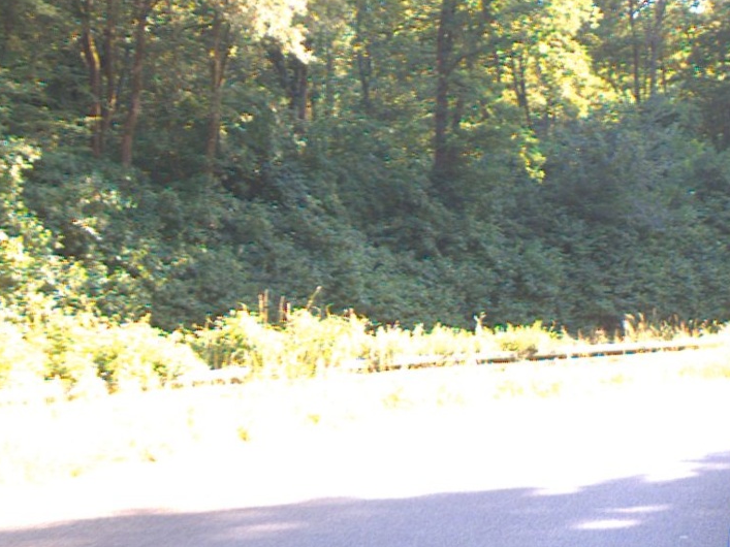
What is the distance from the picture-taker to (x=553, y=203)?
55259 mm

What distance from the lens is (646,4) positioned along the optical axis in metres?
69.2

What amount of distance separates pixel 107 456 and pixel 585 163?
41.2m

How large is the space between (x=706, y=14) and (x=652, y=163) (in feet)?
56.3

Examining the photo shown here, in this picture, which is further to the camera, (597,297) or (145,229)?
(597,297)

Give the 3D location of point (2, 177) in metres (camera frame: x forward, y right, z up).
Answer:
(33.84, -7.42, 1.88)

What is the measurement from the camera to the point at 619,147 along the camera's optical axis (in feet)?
185

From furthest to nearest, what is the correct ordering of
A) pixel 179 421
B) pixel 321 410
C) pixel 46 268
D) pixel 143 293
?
pixel 143 293 > pixel 46 268 > pixel 321 410 > pixel 179 421

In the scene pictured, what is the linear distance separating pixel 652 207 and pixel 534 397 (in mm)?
29537

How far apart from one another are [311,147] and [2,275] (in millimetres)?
15330

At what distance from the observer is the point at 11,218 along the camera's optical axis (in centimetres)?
3349

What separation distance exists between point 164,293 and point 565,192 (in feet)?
65.0

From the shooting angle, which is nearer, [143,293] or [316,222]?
[143,293]

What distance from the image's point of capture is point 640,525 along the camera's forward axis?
12849mm

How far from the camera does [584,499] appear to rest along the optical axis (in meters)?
14.5

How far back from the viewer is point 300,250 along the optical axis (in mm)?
44369

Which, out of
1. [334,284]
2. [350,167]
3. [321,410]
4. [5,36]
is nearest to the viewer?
[321,410]

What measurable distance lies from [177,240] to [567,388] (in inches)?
591

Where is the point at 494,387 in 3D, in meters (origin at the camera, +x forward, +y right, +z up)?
(26.76, 2.05, -1.74)

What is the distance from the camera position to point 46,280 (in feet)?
115

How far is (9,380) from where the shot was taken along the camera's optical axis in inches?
621

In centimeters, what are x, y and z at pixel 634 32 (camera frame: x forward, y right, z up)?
(6890, 1096, 936)

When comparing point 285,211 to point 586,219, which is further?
point 586,219
